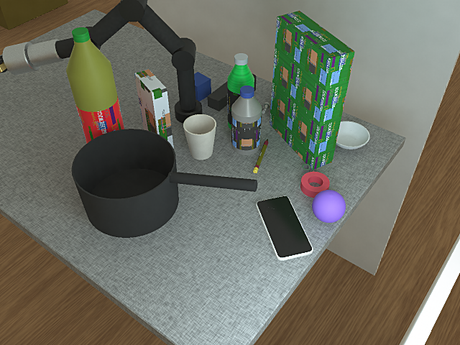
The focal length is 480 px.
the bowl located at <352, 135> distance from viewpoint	115.2cm
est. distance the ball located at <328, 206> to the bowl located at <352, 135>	29.7cm
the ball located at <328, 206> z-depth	92.1cm
